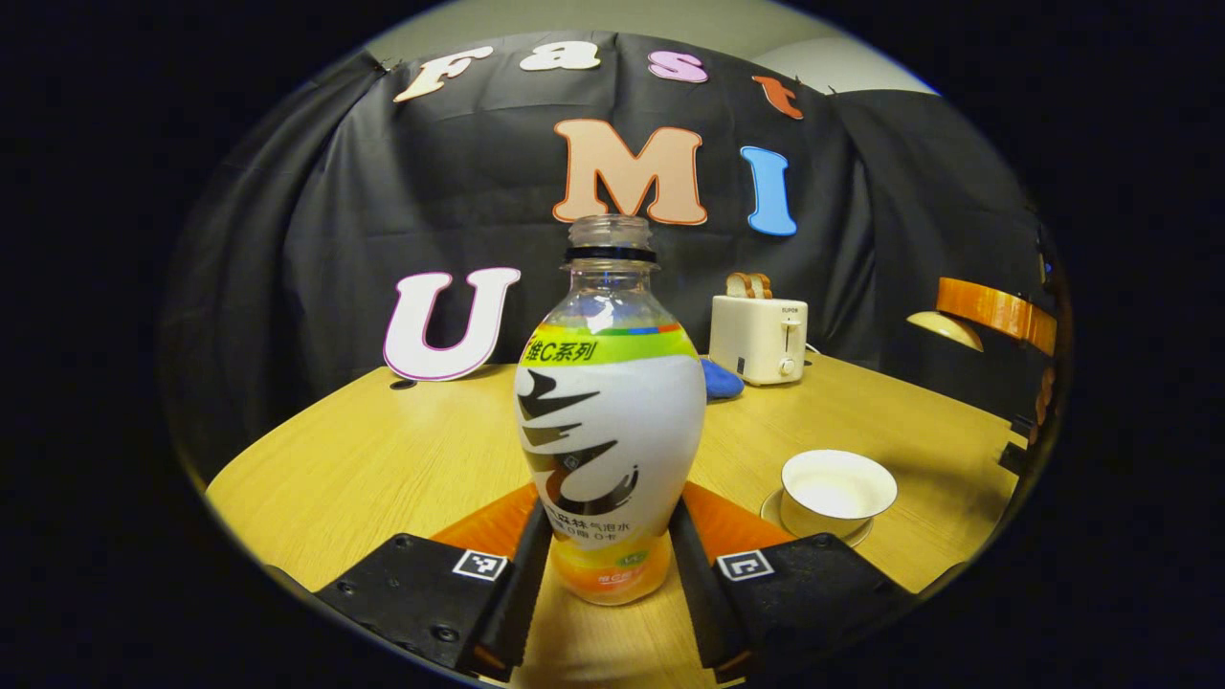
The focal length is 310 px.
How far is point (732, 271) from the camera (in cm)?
65.8
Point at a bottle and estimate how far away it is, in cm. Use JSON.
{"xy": [610, 381], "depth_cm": 7.4}
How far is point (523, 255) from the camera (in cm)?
63.4
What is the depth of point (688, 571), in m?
0.07
